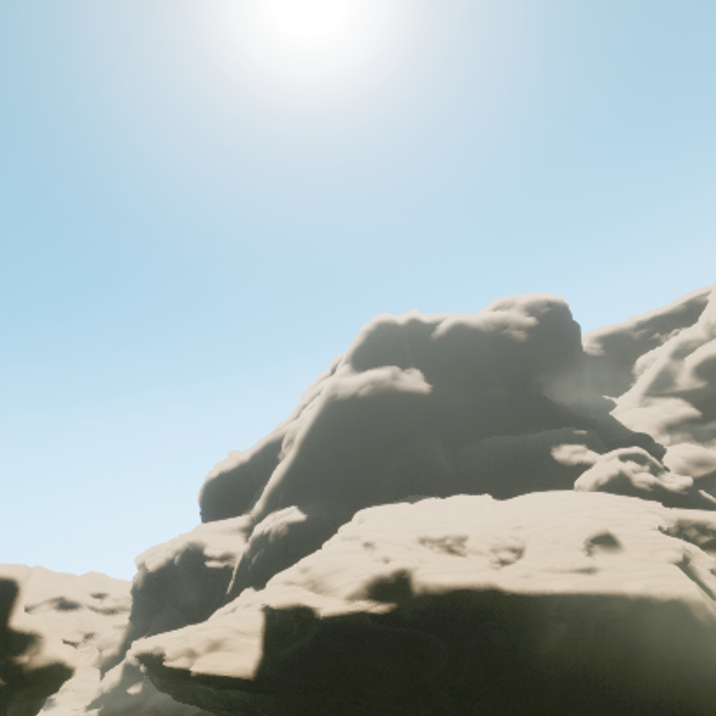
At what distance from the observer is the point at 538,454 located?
63.1 meters

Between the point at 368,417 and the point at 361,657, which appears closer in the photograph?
the point at 361,657

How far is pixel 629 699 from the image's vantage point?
25296 millimetres

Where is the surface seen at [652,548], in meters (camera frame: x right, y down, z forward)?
(16.37, 11.04, 32.91)

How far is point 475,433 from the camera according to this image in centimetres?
7288

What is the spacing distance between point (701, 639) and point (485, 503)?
22.5m

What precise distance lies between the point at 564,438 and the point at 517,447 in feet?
16.4

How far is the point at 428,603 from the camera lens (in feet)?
98.8

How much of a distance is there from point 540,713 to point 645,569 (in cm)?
936

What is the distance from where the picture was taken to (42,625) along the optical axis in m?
21.6

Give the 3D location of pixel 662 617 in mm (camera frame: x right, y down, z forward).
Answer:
(14318, 12517, 27344)

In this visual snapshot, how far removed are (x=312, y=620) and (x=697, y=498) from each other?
37.5 m

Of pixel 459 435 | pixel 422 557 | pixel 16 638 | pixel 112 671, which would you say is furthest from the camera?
pixel 459 435

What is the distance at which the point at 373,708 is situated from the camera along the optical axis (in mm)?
30274

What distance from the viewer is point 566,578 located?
30.0 m

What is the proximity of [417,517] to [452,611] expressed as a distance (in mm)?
12653

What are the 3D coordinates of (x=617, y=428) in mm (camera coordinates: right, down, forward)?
(31766, 9485, 74381)

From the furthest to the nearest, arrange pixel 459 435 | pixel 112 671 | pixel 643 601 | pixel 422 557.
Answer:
pixel 459 435, pixel 112 671, pixel 422 557, pixel 643 601

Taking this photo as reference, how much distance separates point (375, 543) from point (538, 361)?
50.8 m

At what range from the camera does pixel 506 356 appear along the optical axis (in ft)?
265

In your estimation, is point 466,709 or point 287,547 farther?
point 287,547

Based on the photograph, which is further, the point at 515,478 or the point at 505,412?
the point at 505,412

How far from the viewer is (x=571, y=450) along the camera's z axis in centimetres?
6043
